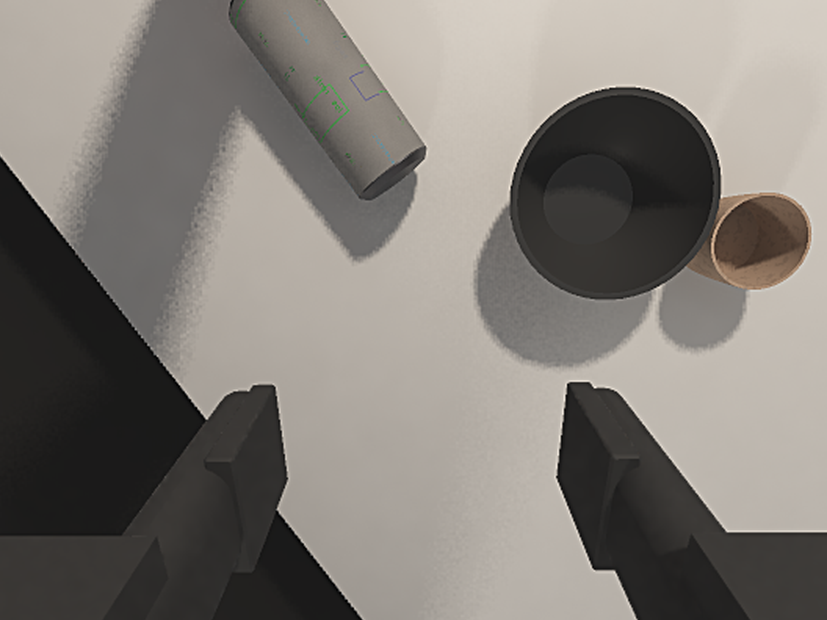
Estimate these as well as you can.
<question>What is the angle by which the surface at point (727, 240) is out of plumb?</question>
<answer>90°.</answer>
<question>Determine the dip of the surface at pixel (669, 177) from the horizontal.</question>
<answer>59°.</answer>
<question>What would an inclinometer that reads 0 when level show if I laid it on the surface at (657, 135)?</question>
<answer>63°.</answer>
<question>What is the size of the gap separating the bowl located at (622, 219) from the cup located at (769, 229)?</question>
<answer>6 mm.</answer>
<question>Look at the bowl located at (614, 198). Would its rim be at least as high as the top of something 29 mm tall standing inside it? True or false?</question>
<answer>True.</answer>
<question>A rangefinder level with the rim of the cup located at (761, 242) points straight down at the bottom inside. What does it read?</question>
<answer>42 mm.</answer>
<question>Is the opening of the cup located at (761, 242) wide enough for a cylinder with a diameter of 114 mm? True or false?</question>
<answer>False.</answer>
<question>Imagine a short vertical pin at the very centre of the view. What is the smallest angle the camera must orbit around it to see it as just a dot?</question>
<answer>12°.</answer>
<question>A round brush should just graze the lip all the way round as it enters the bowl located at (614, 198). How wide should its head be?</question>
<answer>110 mm.</answer>
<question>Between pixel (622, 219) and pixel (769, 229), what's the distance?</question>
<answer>91 mm.</answer>
